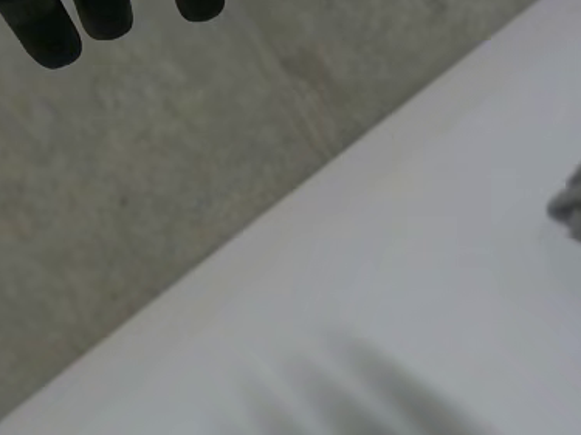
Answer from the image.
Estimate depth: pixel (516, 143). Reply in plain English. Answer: Looks like 44.7 centimeters.
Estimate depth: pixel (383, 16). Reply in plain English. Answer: Looks like 69.1 centimeters.
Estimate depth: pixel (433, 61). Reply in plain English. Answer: Looks like 72.0 centimeters.
